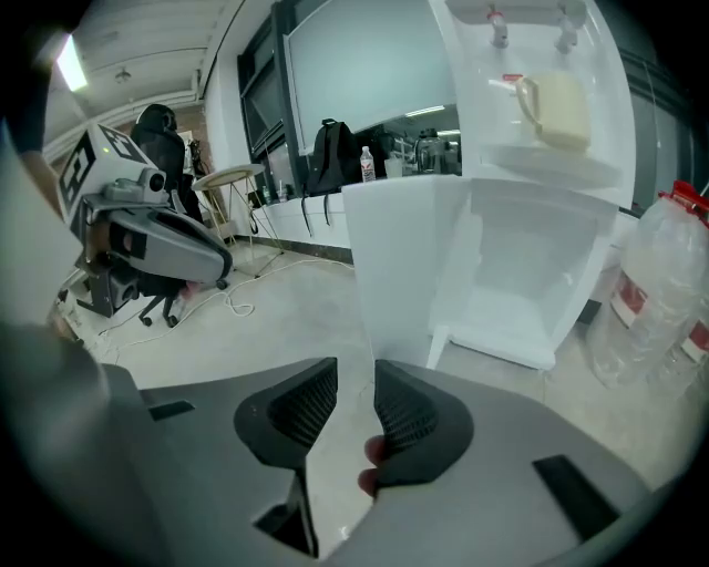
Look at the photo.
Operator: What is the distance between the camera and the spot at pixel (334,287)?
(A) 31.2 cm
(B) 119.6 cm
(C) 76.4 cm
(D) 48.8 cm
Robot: (C)
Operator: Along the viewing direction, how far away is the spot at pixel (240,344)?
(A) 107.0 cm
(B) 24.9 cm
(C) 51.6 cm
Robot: (C)
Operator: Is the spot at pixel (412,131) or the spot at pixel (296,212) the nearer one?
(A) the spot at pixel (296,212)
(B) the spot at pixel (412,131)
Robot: (B)
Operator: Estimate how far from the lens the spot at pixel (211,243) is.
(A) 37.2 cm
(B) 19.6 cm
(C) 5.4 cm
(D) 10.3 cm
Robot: (D)
